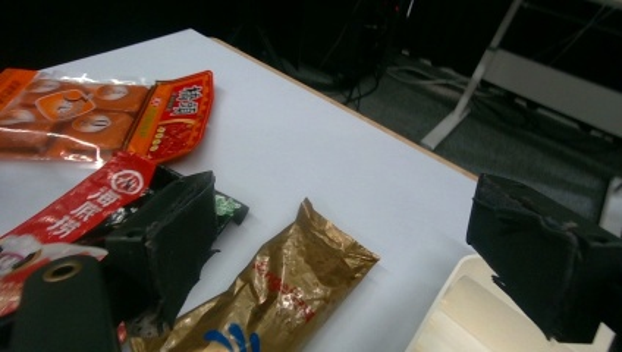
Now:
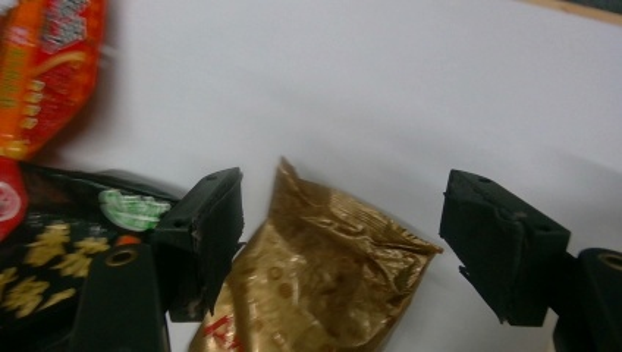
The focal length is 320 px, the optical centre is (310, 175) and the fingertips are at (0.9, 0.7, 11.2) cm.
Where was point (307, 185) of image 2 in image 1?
[315, 215]
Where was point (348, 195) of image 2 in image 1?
[335, 226]
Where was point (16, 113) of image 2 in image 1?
[146, 140]
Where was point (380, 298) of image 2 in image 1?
[344, 274]
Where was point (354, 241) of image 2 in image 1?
[334, 248]
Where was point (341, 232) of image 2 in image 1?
[328, 242]
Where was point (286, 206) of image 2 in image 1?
[303, 222]
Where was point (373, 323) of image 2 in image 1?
[339, 283]
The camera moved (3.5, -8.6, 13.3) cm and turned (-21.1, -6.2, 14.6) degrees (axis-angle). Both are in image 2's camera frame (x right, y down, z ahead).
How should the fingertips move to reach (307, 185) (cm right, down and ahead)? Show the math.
In image 1: (315, 215)
Lens distortion: small
With the camera's turn undone = (315, 215) rotated by (21.1, 6.2, -14.6) degrees = (345, 89)
Parallax in y = 89 − 185 = -96 px
Pixels from centre = 89 − 175 = -86 px
Depth = (focal length × move down − pixels from centre × move ahead) ÷ parallax = (320 × (-8.6) − (-86) × 13.3) ÷ (-96) = (-2752 − (-1143.8)) ÷ (-96) = -1608.2 ÷ (-96) = 16.8 cm
Right of the camera = (x − centre x) × depth ÷ focal length = (307 − 310) × 16.8 ÷ 320 = -0.2 cm
Down from the camera = (y − centre y) × depth ÷ focal length = (185 − 175) × 16.8 ÷ 320 = 0.5 cm
From the fingertips = (right, down, depth) − fingertips = (-0.2, 0.5, 16.8) − (0.9, 0.7, 11.2) = (-1.1, -0.2, 5.6) cm
Would the fingertips close on that exact spot? no
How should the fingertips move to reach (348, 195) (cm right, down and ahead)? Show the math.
In image 1: (335, 226)
Lens distortion: small
With the camera's turn undone = (335, 226) rotated by (21.1, 6.2, -14.6) degrees = (368, 95)
Parallax in y = 95 − 195 = -100 px
Pixels from centre = 95 − 175 = -80 px
Depth = (focal length × move down − pixels from centre × move ahead) ÷ parallax = (320 × (-8.6) − (-80) × 13.3) ÷ (-100) = (-2752 − (-1064)) ÷ (-100) = -1688 ÷ (-100) = 16.9 cm
Right of the camera = (x − centre x) × depth ÷ focal length = (348 − 310) × 16.9 ÷ 320 = 2.0 cm
Down from the camera = (y − centre y) × depth ÷ focal length = (195 − 175) × 16.9 ÷ 320 = 1.1 cm
From the fingertips = (right, down, depth) − fingertips = (2.0, 1.1, 16.9) − (0.9, 0.7, 11.2) = (1.1, 0.4, 5.7) cm
Would the fingertips close on that exact spot? no
